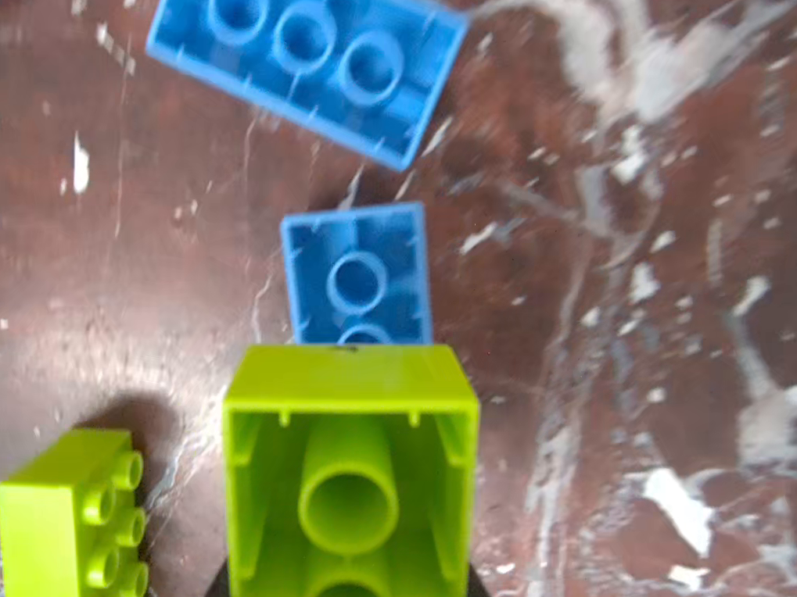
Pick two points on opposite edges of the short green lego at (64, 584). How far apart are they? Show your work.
True size ~ 3.6 cm
Opposite edges: (5, 587), (147, 580)
Size in pixels = sqrt((147 - 5)**2 + (587 - 580)**2) = 142 px
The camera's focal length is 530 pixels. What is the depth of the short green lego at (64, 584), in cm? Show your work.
Distance from the camera = focal length * true size / size in pixels = 530 * 3.6 / 142 = 13.4 cm
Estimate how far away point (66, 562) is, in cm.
12.9
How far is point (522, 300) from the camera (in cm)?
14.4
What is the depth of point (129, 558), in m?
0.15
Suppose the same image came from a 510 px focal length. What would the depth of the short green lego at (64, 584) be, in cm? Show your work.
Distance from the camera = focal length * true size / size in pixels = 510 * 3.6 / 142 = 12.9 cm
